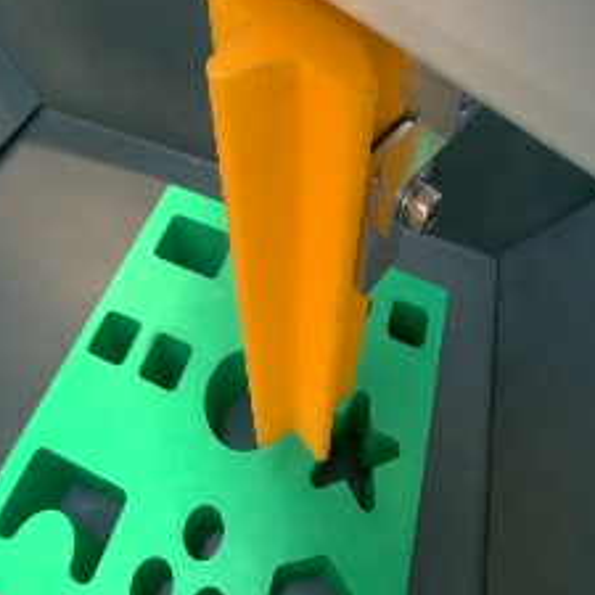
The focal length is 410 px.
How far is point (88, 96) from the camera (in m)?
0.43
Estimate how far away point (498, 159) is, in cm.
33.7
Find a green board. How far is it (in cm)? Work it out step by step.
Position in the image: (133, 503)
Edges: (52, 385), (412, 523)
Size in pixels = sqrt((412 - 52)**2 + (523 - 385)**2) = 386 px
Real size ~ 22.7 cm
Depth = focal length * real size / size in pixels = 410 * 22.7 / 386 = 24.1 cm
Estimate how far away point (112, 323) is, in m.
0.29
